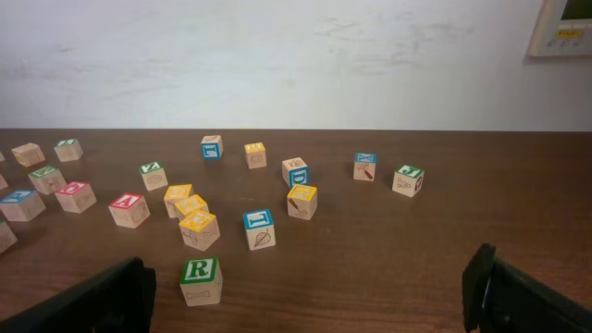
the cube at pixel <77, 198> side-to-side offset ... Left: 296 millimetres
fingertip distance (the block at pixel <202, 273>) ... 208 millimetres
depth reading for the cube at pixel <77, 198> ... 404 millimetres
